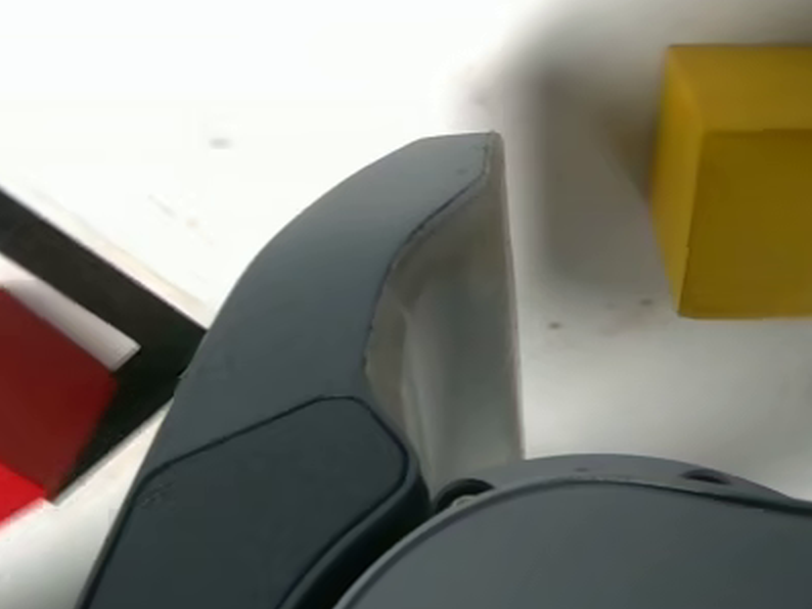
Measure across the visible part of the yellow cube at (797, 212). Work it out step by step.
Real size ≈ 5.4 cm
Edge pixels: (797, 45), (797, 317)
Size in pixels = 317 − 45 = 272 px
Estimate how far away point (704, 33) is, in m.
0.162
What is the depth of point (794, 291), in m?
0.146
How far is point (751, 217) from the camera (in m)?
0.138
